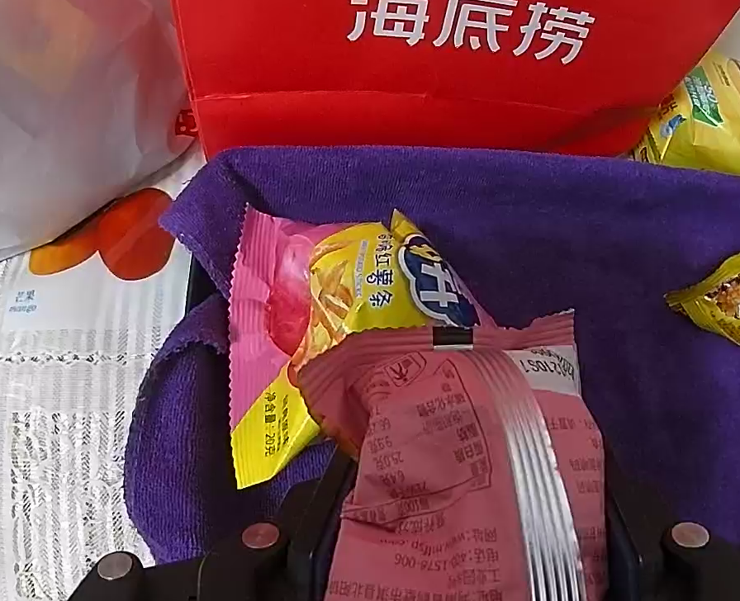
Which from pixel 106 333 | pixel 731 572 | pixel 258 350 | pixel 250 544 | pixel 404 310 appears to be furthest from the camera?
pixel 106 333

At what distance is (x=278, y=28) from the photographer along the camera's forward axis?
16.9 centimetres

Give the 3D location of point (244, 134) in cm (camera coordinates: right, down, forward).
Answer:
(-5.7, -7.2, 21.3)

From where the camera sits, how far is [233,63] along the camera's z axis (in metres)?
0.18

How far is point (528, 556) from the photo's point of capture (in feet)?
0.23

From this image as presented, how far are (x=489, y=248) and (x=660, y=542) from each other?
166 millimetres

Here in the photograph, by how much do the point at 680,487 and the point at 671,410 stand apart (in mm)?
35

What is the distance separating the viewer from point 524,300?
0.694 feet

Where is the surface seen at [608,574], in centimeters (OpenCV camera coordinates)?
(3.9, 4.8, 7.2)

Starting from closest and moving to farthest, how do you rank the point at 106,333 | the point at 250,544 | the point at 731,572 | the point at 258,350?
the point at 731,572 < the point at 250,544 < the point at 258,350 < the point at 106,333

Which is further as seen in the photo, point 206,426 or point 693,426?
point 693,426

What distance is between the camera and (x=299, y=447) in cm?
14.2

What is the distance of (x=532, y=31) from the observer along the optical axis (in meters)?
0.17

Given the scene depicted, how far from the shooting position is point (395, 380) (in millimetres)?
106

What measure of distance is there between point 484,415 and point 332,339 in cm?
6.1

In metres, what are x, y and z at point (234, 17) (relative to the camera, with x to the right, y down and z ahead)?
(-0.054, -0.102, 0.162)

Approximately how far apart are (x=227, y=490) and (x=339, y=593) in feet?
0.28

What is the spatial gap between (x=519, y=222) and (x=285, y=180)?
10.7cm

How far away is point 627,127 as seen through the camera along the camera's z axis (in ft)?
0.72

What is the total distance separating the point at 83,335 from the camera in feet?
0.64

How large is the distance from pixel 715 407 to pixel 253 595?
8.55 inches

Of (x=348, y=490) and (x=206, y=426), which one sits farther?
(x=206, y=426)

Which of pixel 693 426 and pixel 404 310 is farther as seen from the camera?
pixel 693 426
